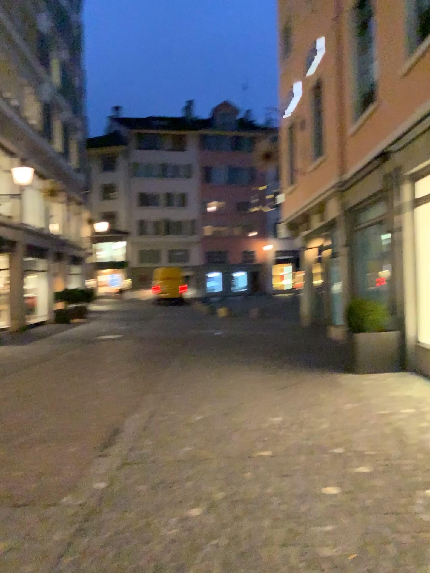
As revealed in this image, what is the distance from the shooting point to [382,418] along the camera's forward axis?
4477mm

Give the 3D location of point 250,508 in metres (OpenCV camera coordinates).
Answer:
(0.22, 1.35, 2.81)

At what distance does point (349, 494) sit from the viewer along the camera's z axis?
2.92 meters

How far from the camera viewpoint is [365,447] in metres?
3.74

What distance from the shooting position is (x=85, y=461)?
3.72 m

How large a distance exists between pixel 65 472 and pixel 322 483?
1.86 metres

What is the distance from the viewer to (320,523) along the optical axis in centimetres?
259

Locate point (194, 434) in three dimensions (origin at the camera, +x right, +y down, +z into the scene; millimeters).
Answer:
(-171, 1372, 4227)

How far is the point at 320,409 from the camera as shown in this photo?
479cm

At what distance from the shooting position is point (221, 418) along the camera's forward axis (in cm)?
462

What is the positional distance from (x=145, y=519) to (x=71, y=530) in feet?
1.36

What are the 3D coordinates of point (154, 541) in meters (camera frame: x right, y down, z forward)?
(-0.32, 1.40, 2.55)

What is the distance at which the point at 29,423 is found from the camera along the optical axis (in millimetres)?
4648

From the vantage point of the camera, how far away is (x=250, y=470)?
3.35 metres
